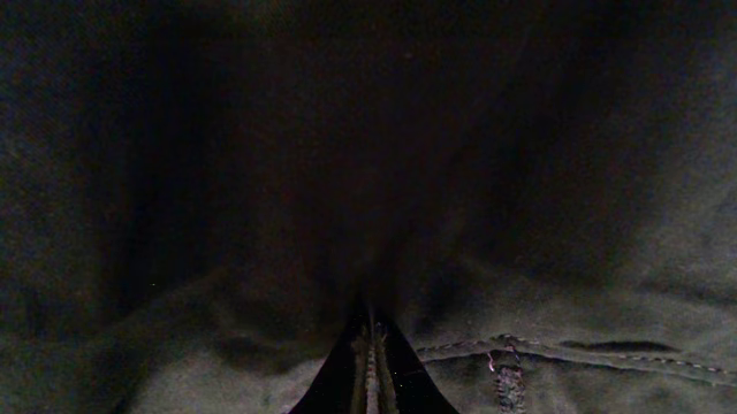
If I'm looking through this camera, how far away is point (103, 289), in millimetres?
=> About 94 millimetres.
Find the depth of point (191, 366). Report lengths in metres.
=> Somewhere near 0.106 metres.
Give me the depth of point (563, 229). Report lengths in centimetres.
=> The depth is 8.0 centimetres.
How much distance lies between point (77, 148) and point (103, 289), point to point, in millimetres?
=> I'd say 38 millimetres.
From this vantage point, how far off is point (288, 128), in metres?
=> Maybe 0.072 metres.
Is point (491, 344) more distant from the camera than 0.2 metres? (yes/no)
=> no
